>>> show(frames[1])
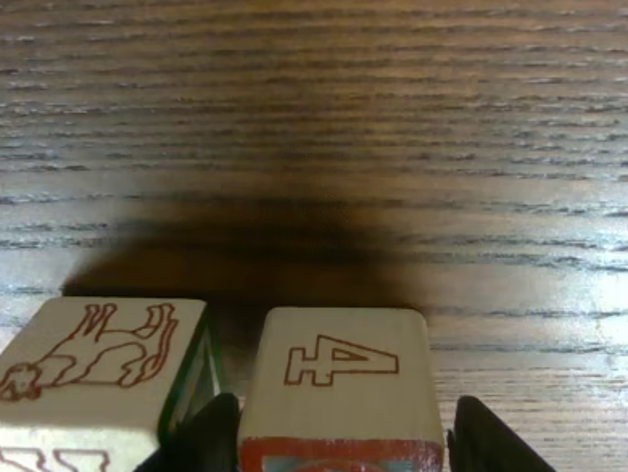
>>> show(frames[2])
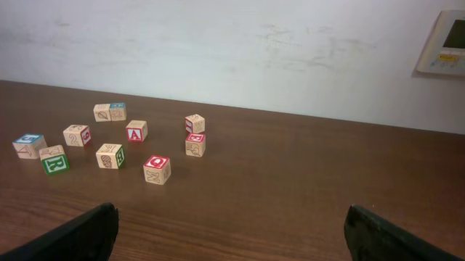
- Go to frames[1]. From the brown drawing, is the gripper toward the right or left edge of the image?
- Right.
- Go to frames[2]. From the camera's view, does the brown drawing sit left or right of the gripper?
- Left.
